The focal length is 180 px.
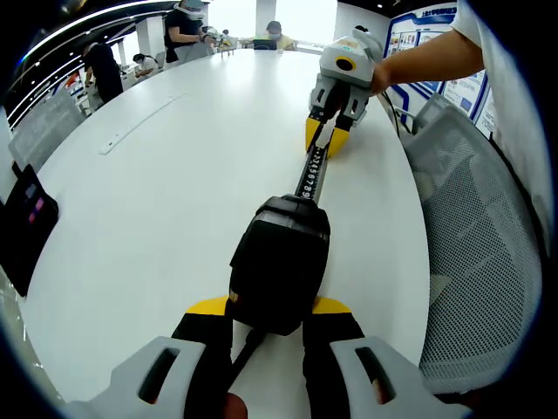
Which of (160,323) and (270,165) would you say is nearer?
(160,323)

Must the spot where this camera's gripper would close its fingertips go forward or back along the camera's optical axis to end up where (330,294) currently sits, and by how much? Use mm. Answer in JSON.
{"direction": "forward", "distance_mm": 36}

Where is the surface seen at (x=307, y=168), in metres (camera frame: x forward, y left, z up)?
(0.228, -0.042, 0.056)

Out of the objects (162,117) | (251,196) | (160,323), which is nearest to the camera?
(160,323)

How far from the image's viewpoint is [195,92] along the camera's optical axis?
42.5cm

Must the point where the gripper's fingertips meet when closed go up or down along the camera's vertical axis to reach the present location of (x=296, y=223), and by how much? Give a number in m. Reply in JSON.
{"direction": "up", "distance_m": 0.054}

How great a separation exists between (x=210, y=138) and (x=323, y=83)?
0.199m

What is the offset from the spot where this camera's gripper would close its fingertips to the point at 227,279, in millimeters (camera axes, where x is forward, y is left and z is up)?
(41, 45, -2)

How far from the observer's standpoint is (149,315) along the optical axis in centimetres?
12.6

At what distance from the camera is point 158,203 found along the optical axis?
0.197 metres

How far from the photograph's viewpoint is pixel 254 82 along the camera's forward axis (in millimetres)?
467

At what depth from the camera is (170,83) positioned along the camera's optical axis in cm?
52.6

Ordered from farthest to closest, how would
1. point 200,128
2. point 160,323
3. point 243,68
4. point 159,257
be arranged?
point 243,68, point 200,128, point 159,257, point 160,323

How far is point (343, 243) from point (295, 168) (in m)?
0.118

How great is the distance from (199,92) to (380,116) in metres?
0.515

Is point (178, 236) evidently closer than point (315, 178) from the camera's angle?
Yes

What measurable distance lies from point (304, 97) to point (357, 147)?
23.2 cm

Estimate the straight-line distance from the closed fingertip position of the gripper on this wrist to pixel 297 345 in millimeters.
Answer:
53

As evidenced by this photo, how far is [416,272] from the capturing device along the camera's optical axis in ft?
0.534

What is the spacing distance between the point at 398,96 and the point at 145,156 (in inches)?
151.47

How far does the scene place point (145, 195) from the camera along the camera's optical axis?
203 mm

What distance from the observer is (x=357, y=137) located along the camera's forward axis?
0.305 m

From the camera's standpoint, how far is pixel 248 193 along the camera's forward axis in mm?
213

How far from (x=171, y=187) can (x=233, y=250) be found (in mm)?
124

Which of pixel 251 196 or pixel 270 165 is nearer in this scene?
pixel 251 196

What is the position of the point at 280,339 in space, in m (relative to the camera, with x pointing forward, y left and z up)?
(0.125, -0.005, -0.103)

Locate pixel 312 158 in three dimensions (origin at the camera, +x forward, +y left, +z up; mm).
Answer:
(239, -52, 73)
